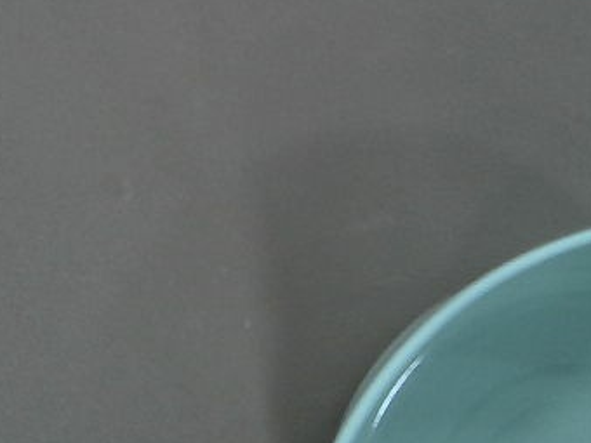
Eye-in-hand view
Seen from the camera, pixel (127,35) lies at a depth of 152 millimeters.
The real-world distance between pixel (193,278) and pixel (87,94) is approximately 41 millimeters.
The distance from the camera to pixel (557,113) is 160 millimeters.
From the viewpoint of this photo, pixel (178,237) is 155 millimeters away.
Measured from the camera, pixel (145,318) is 155 millimeters away.
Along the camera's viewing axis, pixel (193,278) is 156 millimeters out.
